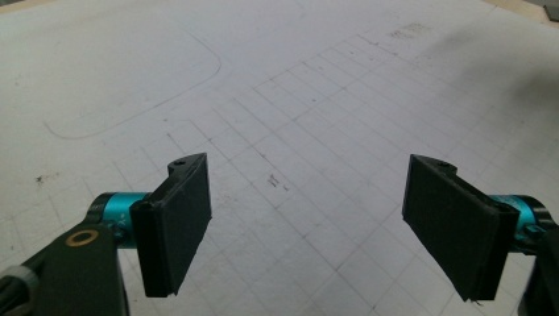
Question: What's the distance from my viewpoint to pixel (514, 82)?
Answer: The depth is 26.2 centimeters.

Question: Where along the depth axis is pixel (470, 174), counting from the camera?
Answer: Pixel (470, 174) sits about 19.6 centimeters away.

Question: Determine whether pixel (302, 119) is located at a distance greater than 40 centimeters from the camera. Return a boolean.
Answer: False

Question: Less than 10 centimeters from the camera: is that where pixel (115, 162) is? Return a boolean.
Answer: False

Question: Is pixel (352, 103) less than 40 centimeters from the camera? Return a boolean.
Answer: True

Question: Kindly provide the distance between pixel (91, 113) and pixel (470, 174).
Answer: My estimate is 27.7 centimeters.

